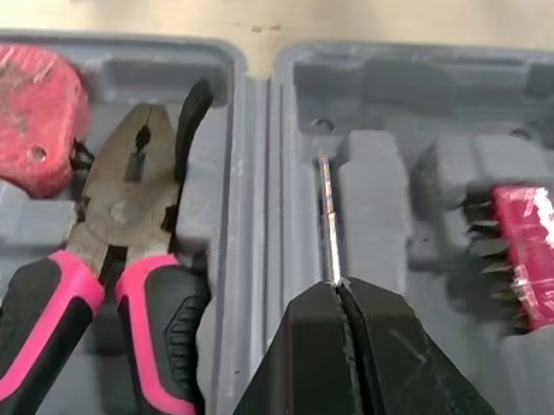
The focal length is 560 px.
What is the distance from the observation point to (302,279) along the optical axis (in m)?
0.14

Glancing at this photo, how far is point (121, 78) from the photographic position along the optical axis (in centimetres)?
19.7

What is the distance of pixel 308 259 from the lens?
0.480ft

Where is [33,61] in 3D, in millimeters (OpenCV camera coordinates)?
(-82, -49, 191)

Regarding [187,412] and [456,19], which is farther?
[456,19]

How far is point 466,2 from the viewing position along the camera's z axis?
0.25 metres

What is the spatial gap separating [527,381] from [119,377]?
0.323 feet

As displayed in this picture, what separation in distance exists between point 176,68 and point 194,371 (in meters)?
0.11

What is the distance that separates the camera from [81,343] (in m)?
0.14

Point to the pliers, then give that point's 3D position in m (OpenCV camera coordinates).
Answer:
(125, 186), at (-0.042, -0.006, 0.157)

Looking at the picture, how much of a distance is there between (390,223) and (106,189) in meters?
0.08

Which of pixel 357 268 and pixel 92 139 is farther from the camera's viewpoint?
pixel 92 139

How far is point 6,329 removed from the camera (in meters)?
0.13

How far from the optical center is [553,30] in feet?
0.79

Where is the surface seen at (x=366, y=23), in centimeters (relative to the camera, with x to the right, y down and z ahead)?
(3.8, -7.8, 24.0)

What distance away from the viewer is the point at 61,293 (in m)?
0.13

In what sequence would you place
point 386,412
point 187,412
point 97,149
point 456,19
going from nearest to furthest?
point 386,412
point 187,412
point 97,149
point 456,19

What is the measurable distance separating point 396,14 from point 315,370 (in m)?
0.21
